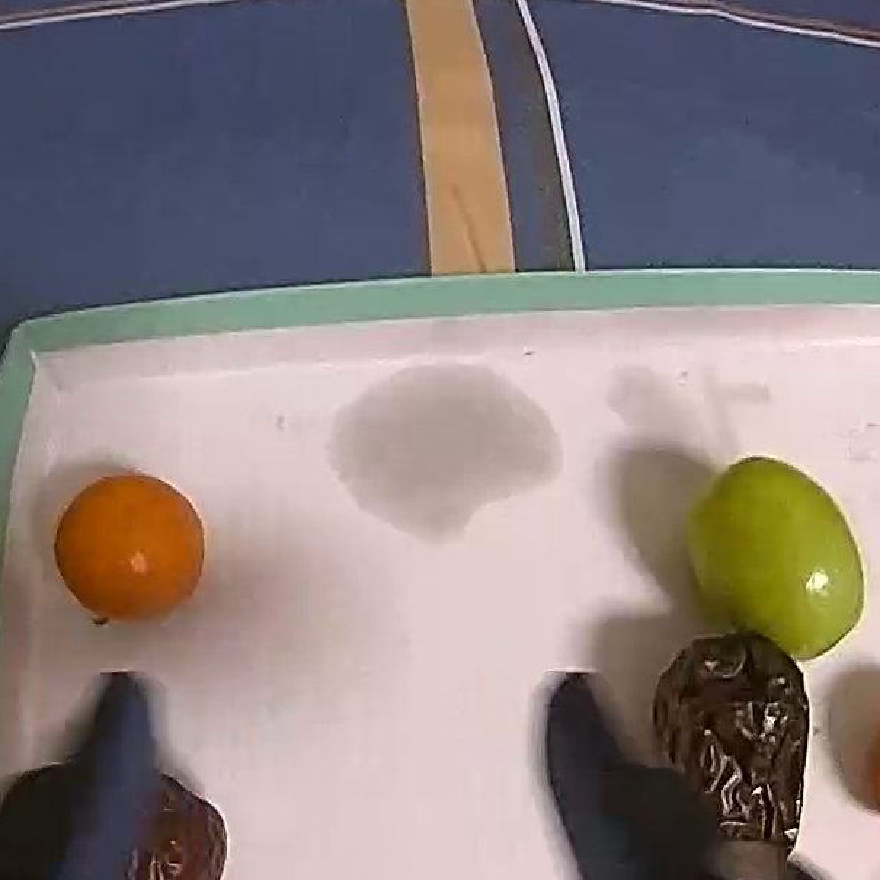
Q: If we keep only the pixel columns to the left of the orange at (x=130, y=544)'s center, is the green fruit at (x=777, y=565)'s center kept?
A: no
Q: With col = 1 - int(2 * x / width), which index would the green fruit at (x=777, y=565) get, column 0 or column 1?
A: column 0
Q: If this image were projected onto a see-through screen, is the dark fruit at (x=728, y=701) on the left or right for viewers on the projector's side?
A: right
Q: Plotting raw top-origin pixel (x, y) centers on a standard y-up chart, which point sits nearer the chart's bottom, the orange at (x=130, y=544) or the dark fruit at (x=728, y=701)?
A: the orange
Q: To find the dark fruit at (x=728, y=701) in the image after spotting the orange at (x=130, y=544), should I look right or left?
A: right
